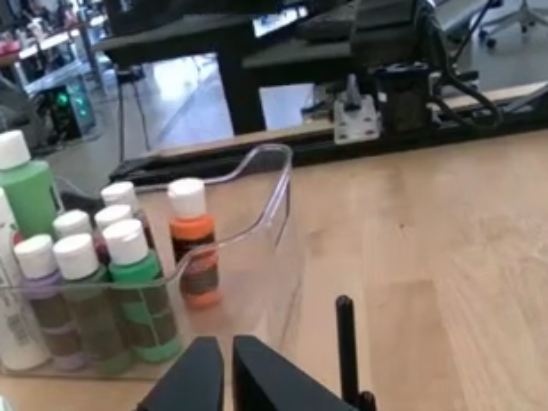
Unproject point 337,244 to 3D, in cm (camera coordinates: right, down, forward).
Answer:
(5.2, 3.5, 52.2)

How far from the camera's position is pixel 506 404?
0.32 meters

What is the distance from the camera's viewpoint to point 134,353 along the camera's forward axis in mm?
377

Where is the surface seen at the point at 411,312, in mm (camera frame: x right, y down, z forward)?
(92, 74, 415)

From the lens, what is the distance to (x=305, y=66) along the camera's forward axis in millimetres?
1076

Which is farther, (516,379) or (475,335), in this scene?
(475,335)

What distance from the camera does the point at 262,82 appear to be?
114.7cm

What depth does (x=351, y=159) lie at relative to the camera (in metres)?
0.71

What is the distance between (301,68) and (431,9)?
0.44 m

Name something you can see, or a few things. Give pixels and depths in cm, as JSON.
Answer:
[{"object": "paint bottles", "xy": [146, 305], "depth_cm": 35.5}]

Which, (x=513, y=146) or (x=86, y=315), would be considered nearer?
(x=86, y=315)

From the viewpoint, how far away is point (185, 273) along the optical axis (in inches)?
13.39

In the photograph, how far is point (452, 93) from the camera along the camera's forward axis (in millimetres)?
767

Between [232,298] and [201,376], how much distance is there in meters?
0.28

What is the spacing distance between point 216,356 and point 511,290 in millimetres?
369

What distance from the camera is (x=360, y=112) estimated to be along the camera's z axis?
0.77m

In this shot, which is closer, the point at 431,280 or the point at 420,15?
the point at 431,280

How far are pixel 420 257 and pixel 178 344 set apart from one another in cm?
21.2
